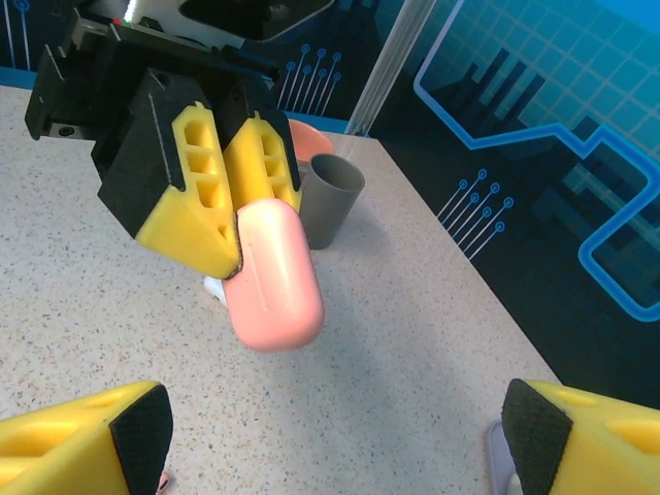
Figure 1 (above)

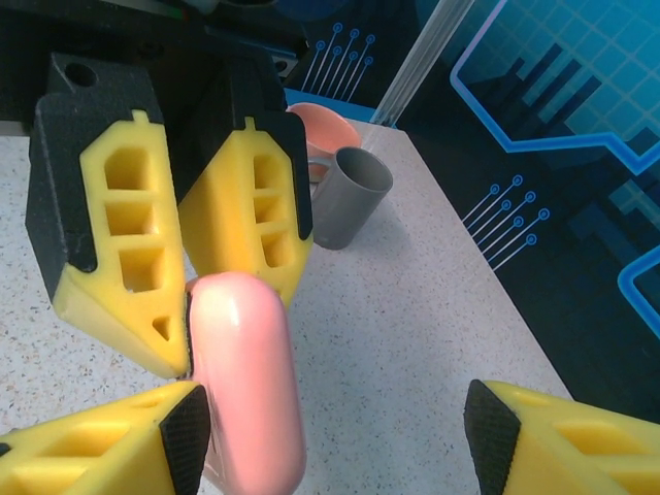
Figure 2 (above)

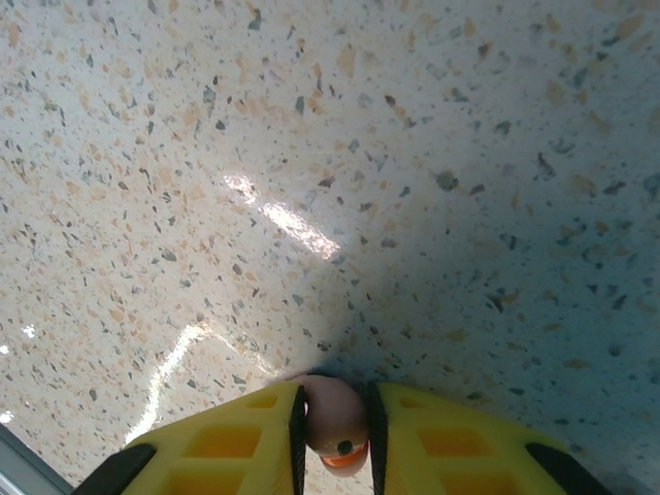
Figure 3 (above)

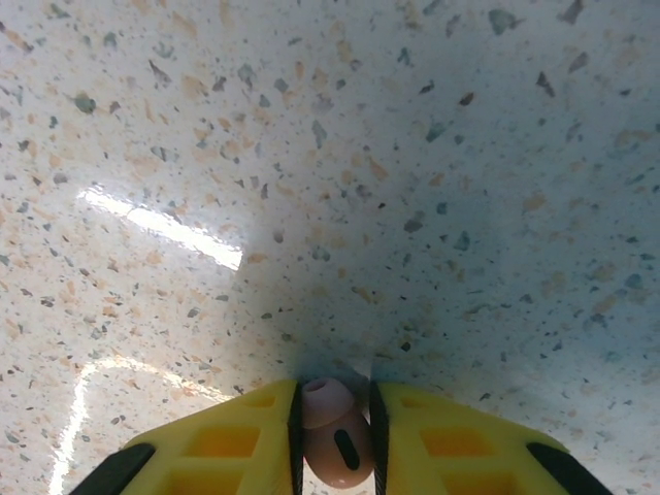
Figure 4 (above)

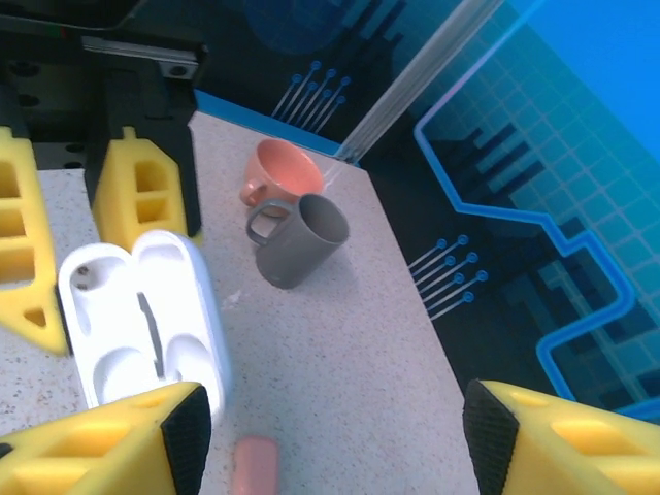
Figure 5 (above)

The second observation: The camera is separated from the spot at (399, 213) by 67.1 cm.
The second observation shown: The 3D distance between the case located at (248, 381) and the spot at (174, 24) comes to 9.3 cm.
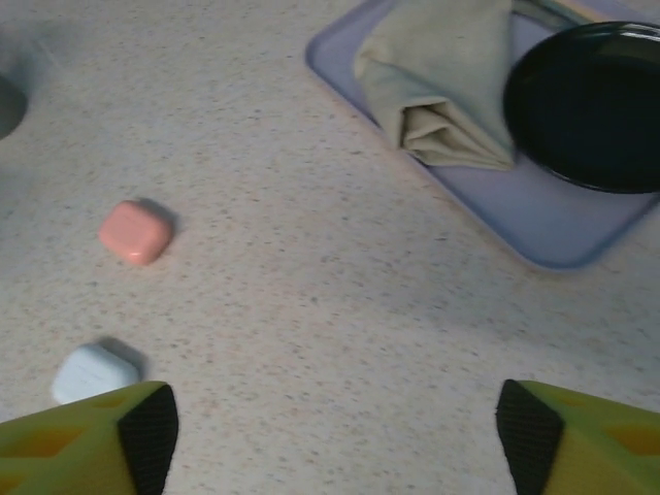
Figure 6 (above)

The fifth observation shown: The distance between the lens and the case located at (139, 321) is 12.0 cm.
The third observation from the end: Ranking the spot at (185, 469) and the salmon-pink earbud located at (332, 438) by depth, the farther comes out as the salmon-pink earbud located at (332, 438).
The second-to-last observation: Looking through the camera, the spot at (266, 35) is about 67.8 cm away.
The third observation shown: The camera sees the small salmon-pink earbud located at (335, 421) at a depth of 8.4 cm.
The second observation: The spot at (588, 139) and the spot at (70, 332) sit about 67.0 cm from each other.
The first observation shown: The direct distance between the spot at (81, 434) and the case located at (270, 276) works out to 8.9 cm.
